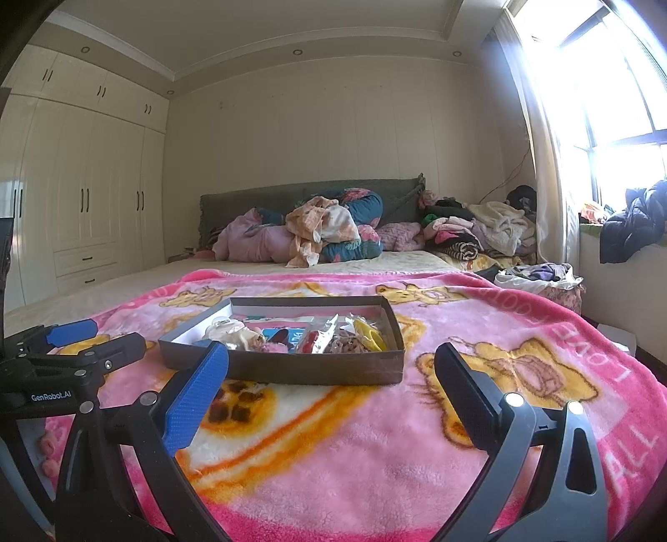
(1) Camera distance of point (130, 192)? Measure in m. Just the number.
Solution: 2.022
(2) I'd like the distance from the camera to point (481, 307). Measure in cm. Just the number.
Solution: 44.1
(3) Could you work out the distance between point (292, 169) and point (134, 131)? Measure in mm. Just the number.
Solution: 1968
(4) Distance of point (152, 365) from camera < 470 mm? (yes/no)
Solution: Yes
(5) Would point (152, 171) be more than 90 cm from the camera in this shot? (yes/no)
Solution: Yes
